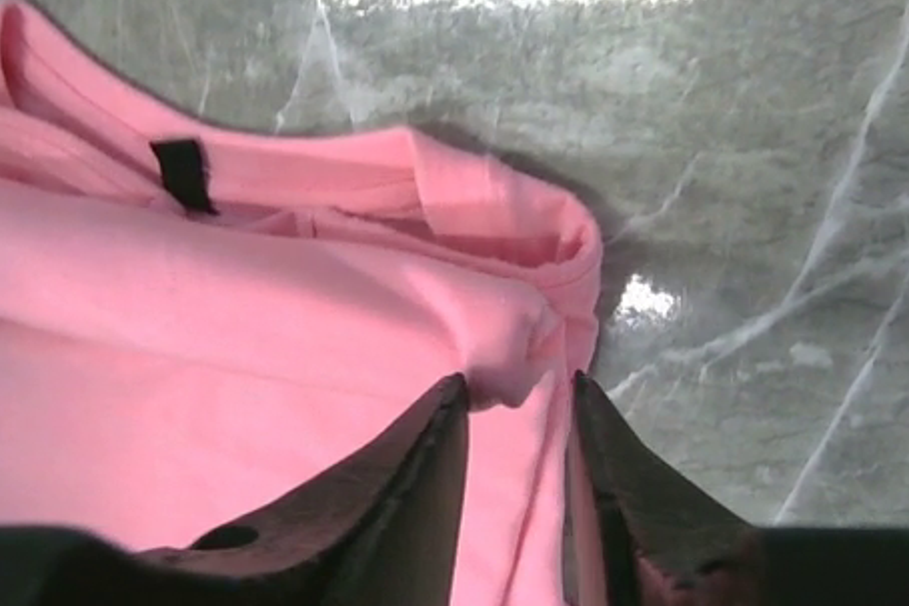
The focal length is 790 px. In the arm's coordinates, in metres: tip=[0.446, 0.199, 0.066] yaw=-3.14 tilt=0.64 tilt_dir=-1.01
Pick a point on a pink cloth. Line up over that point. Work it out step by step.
Pink cloth: pixel (121, 303)
Going straight down, the gripper lands at: (546, 366)
Error right in the picture ≈ -0.110 m
Error up in the picture ≈ 0.002 m
Picture right, in the arm's axes = (cos(yaw), sin(yaw)) = (cos(-3.14), sin(-3.14)) = (-1.000, -0.002)
Picture up, in the arm's axes = (-sin(yaw), cos(yaw)) = (0.002, -1.000)
Move = error right * picture right + error up * picture up = -0.110 * (-1.000, -0.002) + 0.002 * (0.002, -1.000) = (0.110, -0.002) m
Goal = tip + move = (0.446, 0.199) + (0.110, -0.002) = (0.556, 0.197) m
Distance to move = sqrt(0.110^2 + (-0.002)^2) = 0.110 m
Lined up before moving (within 0.02 m)? 0.110 >= 0.02, so no
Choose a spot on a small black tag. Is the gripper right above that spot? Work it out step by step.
Small black tag: pixel (183, 173)
Going straight down, the gripper lands at: (546, 366)
Error right in the picture ≈ -0.116 m
Error up in the picture ≈ 0.029 m
Picture right, in the arm's axes = (cos(yaw), sin(yaw)) = (cos(-3.14), sin(-3.14)) = (-1.000, -0.002)
Picture up, in the arm's axes = (-sin(yaw), cos(yaw)) = (0.002, -1.000)
Move = error right * picture right + error up * picture up = -0.116 * (-1.000, -0.002) + 0.029 * (0.002, -1.000) = (0.116, -0.029) m
Goal = tip + move = (0.446, 0.199) + (0.116, -0.029) = (0.562, 0.170) m
Distance to move = sqrt(0.116^2 + (-0.029)^2) = 0.120 m
Lined up (within 0.02 m)? 0.120 >= 0.02, so no
